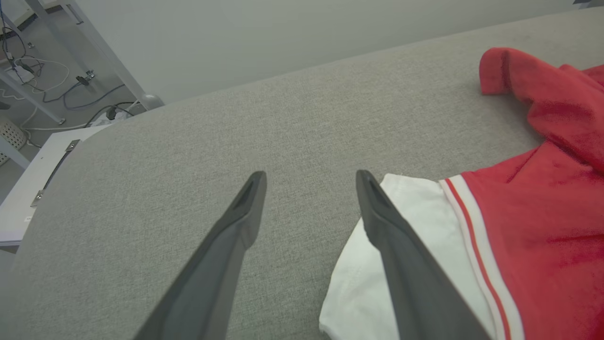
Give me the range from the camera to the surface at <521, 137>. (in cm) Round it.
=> about 21 centimeters
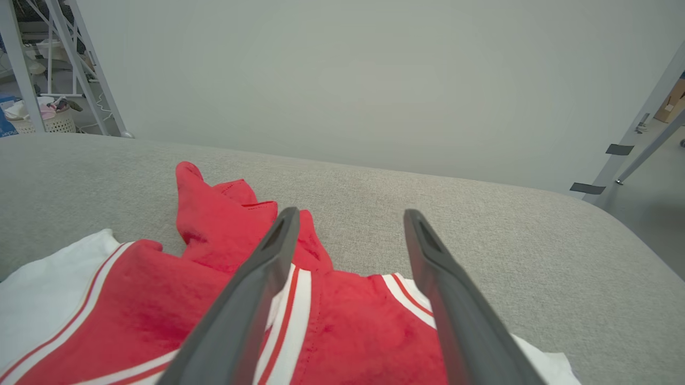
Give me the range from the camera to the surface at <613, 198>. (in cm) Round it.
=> about 113 centimeters
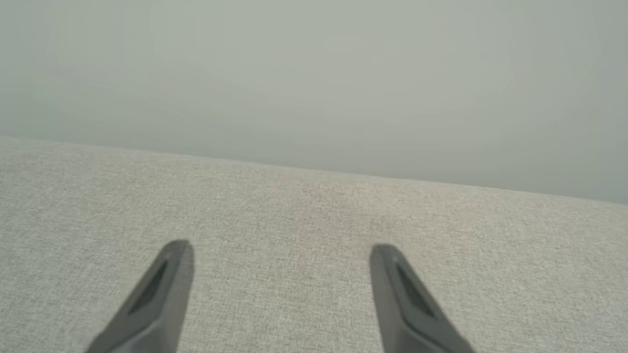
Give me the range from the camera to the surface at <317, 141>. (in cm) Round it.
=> about 68 centimeters
